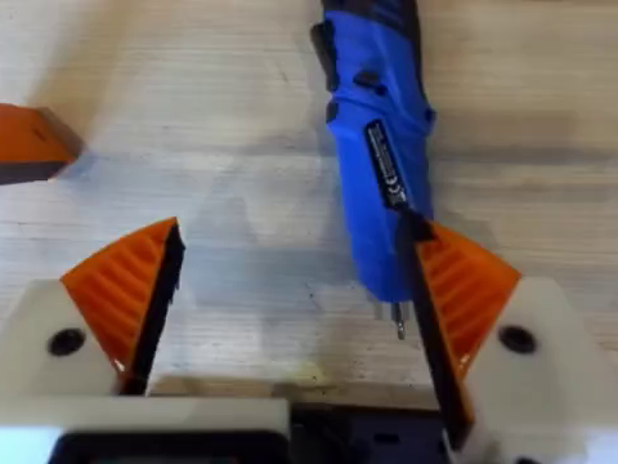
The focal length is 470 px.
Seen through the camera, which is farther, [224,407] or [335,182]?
[335,182]

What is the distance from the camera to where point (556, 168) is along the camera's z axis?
292mm

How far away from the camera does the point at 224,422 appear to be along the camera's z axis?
110mm

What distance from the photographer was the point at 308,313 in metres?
0.30

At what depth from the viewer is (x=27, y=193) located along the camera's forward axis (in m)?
0.28

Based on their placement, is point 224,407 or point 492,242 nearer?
point 224,407

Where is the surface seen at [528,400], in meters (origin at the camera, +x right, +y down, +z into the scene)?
(0.058, 0.044, 0.129)

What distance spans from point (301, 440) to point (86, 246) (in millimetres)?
179

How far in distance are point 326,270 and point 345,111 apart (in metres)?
0.10

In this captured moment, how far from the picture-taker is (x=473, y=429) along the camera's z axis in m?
0.13

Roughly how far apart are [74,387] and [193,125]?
0.19 m

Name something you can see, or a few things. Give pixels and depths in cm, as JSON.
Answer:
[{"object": "screwdriver", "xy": [380, 143], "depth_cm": 24.5}]

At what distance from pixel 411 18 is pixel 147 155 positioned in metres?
0.17

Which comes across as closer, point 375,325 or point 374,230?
point 374,230

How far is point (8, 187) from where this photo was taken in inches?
11.20

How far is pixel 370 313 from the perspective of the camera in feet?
0.97

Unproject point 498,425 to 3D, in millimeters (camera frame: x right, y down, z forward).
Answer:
(47, 48, 120)

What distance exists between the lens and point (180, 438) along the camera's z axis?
0.11 metres
